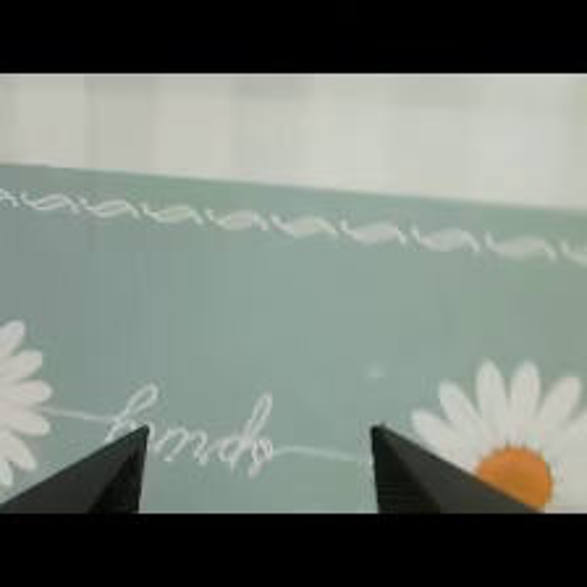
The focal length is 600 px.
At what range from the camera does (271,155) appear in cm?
30.7

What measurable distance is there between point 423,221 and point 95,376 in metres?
0.20

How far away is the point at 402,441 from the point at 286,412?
148 mm

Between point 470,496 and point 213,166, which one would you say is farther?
point 213,166

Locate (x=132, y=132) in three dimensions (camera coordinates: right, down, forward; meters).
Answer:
(-0.065, -0.103, 0.318)

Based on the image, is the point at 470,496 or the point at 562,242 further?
the point at 562,242

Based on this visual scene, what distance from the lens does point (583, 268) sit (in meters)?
0.29

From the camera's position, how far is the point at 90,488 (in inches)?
5.68

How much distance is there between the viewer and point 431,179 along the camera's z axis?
29.6cm

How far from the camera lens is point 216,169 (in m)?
0.31

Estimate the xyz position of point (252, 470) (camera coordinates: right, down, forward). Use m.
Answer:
(-0.001, 0.080, 0.333)

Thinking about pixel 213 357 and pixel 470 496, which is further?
pixel 213 357

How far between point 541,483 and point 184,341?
0.20 meters

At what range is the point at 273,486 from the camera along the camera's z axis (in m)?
0.33

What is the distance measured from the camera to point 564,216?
288 millimetres

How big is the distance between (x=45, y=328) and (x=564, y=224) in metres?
0.28

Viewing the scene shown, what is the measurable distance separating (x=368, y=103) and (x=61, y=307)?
197mm

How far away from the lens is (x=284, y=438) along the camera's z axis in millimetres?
328

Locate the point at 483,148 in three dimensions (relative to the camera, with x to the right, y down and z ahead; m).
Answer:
(0.110, -0.086, 0.289)

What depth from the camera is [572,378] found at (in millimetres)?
298

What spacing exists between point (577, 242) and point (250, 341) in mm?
168
